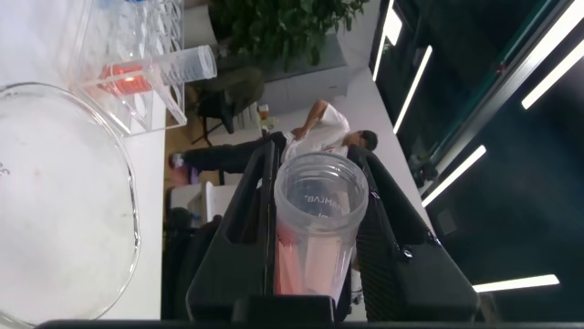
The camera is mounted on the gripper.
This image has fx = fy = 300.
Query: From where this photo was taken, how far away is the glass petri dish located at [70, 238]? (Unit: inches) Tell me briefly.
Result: The glass petri dish located at [70, 238] sits about 8.9 inches away.
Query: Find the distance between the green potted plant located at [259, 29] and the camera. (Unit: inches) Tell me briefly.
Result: It's about 102.6 inches away.
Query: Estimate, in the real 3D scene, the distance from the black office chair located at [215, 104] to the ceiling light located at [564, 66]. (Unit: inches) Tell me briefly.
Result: About 127.4 inches apart.
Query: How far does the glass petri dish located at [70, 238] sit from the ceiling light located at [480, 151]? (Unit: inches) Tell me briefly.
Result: ~184.7 inches
